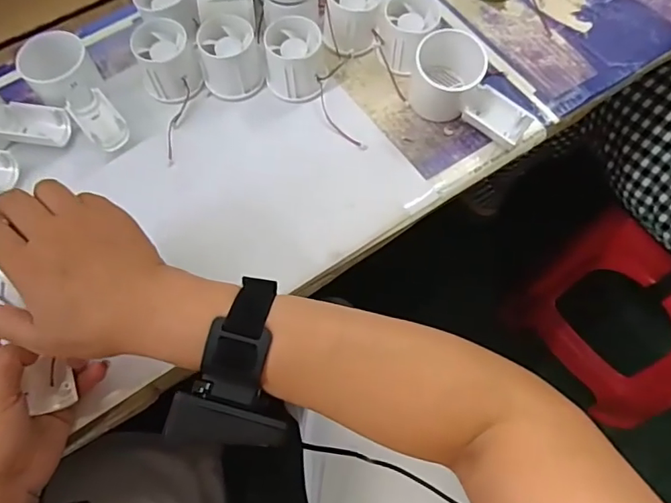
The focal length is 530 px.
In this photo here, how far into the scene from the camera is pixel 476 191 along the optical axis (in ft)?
3.681

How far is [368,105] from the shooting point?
0.497 meters

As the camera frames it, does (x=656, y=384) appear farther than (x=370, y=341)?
Yes

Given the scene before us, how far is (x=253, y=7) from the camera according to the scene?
500 mm

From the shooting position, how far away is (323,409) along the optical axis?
0.307 meters

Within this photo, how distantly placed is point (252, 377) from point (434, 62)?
331mm

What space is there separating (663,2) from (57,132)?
23.87 inches

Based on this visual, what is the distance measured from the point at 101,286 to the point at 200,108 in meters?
0.255

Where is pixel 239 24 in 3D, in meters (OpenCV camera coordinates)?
(-0.089, -0.207, 0.488)

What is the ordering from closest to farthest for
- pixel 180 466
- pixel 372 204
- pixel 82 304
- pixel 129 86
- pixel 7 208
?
1. pixel 82 304
2. pixel 7 208
3. pixel 372 204
4. pixel 129 86
5. pixel 180 466

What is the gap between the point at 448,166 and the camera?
46.9cm

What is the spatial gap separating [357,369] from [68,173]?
0.336m

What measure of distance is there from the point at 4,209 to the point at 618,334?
1.121 metres

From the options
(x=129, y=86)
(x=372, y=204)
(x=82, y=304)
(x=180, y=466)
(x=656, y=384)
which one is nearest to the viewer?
(x=82, y=304)

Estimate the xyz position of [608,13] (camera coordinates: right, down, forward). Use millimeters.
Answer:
(274, -239, 545)

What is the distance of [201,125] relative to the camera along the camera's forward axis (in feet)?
1.619

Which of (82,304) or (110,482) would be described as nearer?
(82,304)

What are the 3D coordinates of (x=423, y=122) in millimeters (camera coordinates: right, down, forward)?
(80, -117, 489)

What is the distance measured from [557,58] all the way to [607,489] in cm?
41.5

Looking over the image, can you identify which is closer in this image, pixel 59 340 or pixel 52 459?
pixel 59 340

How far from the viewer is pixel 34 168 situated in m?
0.470

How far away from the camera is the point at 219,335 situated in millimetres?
289

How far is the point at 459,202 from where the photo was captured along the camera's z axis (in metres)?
1.117
